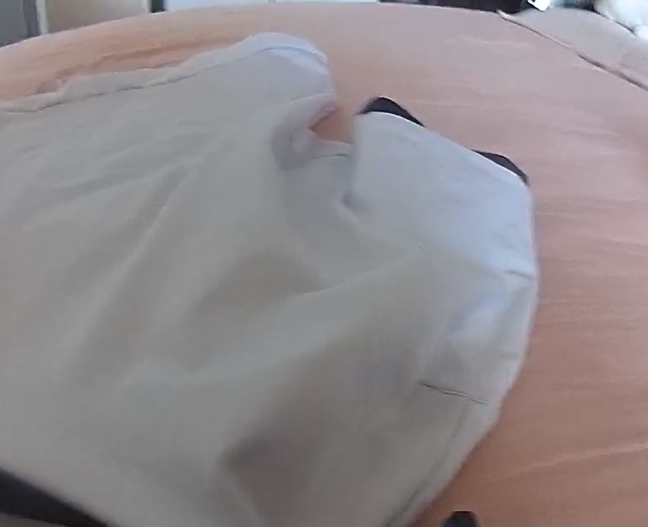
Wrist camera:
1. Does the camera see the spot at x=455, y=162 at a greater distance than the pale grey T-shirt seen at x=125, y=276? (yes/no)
yes
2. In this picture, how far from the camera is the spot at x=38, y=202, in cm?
about 22.3 cm
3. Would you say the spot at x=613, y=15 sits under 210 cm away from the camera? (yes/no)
yes
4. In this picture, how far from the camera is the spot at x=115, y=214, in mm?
about 201 mm
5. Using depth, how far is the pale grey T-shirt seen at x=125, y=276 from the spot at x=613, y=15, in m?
about 1.236 m
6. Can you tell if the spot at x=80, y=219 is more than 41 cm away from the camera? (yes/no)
no
